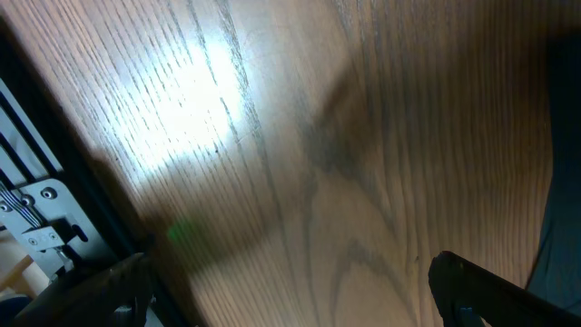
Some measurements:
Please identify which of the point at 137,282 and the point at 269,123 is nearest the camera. It looks like the point at 137,282 is nearer.
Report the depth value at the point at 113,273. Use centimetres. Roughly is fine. I'd estimate 8 centimeters.
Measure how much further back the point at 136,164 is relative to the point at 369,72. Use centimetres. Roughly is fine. Around 4 centimeters, I think.
